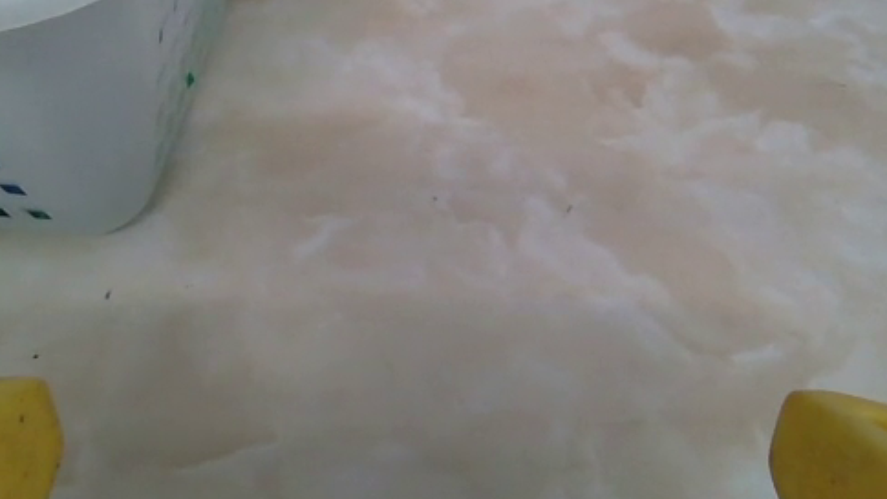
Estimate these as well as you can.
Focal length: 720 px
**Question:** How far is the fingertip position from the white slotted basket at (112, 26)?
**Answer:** 3.4 in

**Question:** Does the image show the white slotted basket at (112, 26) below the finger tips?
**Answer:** no

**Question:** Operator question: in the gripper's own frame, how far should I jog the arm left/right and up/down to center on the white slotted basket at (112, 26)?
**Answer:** left: 2.2 in / up: 1.4 in

